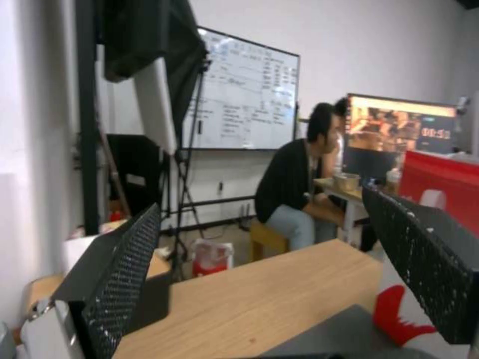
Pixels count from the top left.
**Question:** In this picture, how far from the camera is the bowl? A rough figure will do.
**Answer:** Around 149cm.

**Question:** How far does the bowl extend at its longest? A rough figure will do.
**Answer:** Around 14cm.

